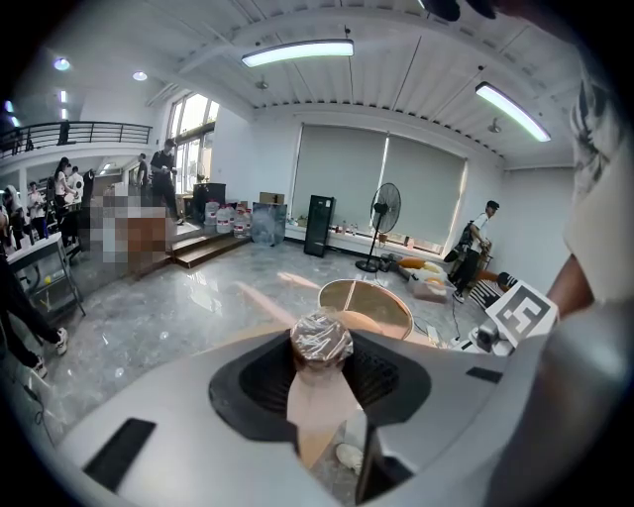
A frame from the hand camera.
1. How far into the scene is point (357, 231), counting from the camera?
roughly 3.16 meters
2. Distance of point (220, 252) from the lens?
roughly 2.24 meters
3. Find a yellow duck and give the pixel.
no yellow duck visible
